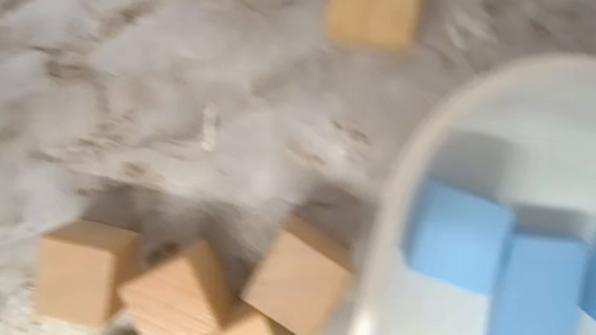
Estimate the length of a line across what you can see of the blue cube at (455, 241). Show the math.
Real span ≈ 2.9 cm
Endpoints: (441, 280), (473, 194)
Span in the image = √((473 − 441)² + (280 − 194)²) = 92 px
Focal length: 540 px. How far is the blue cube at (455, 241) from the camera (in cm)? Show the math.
Depth = focal length × real span ÷ span in the image = 540 × 2.9 ÷ 92 = 17.0 cm
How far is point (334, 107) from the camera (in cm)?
21.3
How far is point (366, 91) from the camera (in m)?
0.211
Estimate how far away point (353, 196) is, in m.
0.216
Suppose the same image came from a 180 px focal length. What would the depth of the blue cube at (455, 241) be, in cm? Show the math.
Depth = focal length × real span ÷ span in the image = 180 × 2.9 ÷ 92 = 5.7 cm
